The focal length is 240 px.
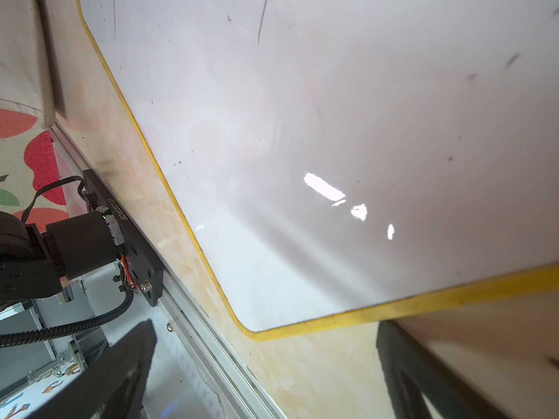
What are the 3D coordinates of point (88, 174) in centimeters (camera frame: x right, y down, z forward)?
(-25.0, -4.3, 28.7)

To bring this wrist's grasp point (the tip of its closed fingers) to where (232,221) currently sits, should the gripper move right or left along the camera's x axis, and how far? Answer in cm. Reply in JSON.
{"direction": "left", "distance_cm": 2.2}

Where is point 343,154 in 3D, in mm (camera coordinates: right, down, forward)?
(24, -20, 92)

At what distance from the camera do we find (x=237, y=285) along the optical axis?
0.16 metres

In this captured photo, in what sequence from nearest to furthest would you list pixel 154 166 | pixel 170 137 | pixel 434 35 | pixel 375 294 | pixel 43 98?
pixel 434 35 < pixel 375 294 < pixel 170 137 < pixel 154 166 < pixel 43 98

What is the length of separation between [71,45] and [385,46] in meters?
0.31

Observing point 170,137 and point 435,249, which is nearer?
point 435,249

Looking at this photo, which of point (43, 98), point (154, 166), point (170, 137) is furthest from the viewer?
point (43, 98)

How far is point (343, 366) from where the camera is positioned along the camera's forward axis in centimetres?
12.2

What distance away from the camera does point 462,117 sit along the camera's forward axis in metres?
0.07

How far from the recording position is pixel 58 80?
27.9cm

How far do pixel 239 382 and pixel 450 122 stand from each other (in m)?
0.22

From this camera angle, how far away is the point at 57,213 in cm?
49.6

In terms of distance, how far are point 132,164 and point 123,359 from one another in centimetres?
18.0

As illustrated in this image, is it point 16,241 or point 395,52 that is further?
point 16,241

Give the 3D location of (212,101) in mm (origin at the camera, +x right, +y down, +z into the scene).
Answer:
(-36, -54, 123)

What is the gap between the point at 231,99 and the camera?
0.377ft

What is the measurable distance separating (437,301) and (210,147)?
0.407 feet

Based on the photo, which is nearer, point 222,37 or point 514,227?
point 514,227

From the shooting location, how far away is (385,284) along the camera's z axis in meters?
0.10

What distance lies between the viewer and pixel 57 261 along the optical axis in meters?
0.22

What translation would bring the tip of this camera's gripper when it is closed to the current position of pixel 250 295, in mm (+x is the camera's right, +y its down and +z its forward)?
(-13, 3, 56)

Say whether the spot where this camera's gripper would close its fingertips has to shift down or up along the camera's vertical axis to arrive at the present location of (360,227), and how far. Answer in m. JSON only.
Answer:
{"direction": "up", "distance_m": 0.042}

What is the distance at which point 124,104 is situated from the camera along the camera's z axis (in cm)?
18.6

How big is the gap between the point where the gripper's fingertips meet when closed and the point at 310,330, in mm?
41

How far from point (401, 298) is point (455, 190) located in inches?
1.68

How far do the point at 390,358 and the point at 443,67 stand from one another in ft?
0.30
